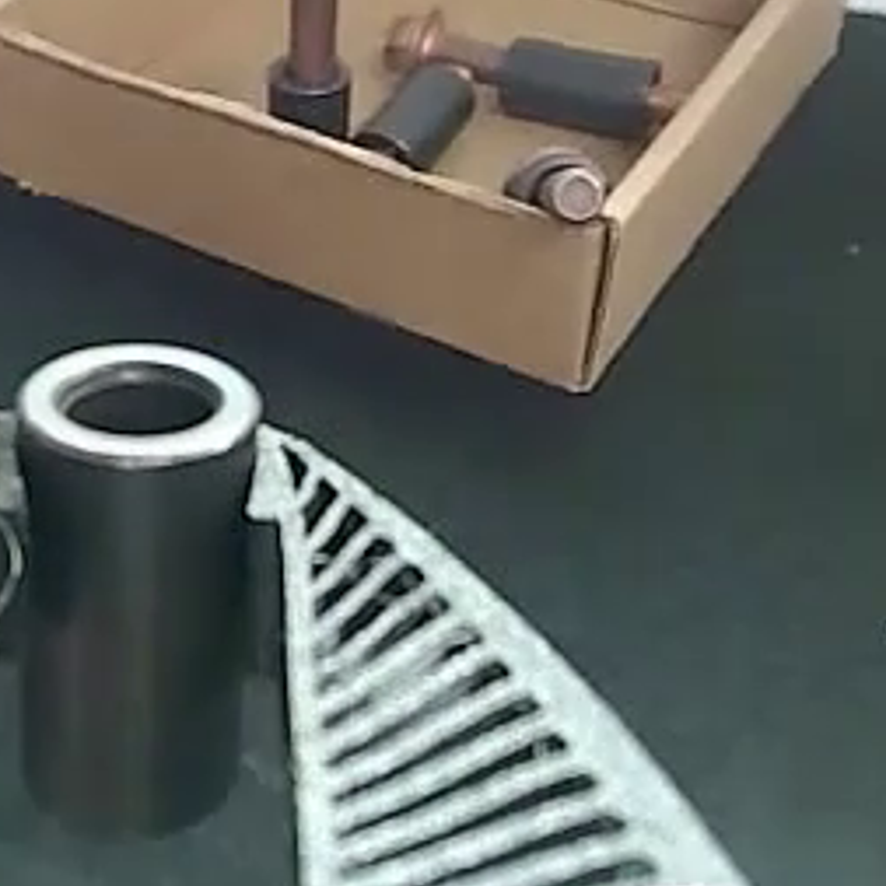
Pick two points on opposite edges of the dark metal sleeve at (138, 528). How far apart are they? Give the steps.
Actual size: about 4.0 cm
Endpoints: (138, 344), (138, 835)
Size in the image = 835 - 344 = 491 px
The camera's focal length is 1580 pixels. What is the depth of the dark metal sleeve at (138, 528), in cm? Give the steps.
Distance from the camera = focal length * actual size / size in the image = 1580 * 4.0 / 491 = 12.9 cm
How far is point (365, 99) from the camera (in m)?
0.387
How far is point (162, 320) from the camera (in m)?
0.327
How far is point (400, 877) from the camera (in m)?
0.086
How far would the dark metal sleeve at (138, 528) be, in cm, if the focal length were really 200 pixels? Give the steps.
Distance from the camera = focal length * actual size / size in the image = 200 * 4.0 / 491 = 1.6 cm
